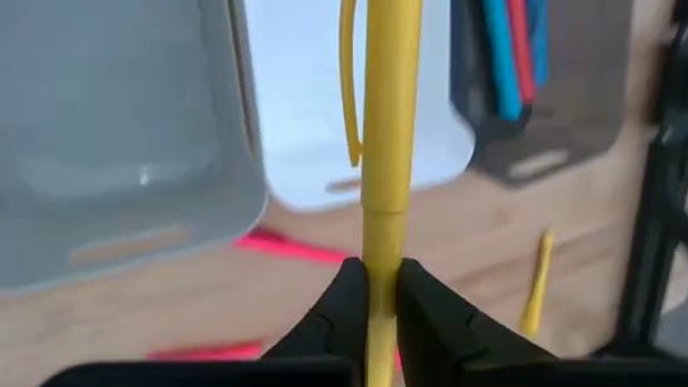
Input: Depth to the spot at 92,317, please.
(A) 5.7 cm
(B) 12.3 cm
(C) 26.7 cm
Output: (C)
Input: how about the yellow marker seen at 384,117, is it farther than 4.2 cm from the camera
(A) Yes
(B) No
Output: (A)
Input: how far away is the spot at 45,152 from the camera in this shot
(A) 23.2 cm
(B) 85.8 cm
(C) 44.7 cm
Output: (A)
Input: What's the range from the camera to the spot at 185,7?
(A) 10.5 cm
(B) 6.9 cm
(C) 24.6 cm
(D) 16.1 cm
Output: (C)
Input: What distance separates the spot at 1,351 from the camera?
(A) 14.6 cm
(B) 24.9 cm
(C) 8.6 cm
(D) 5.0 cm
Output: (B)
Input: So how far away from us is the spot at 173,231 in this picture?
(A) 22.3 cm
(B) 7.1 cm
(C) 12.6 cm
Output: (A)
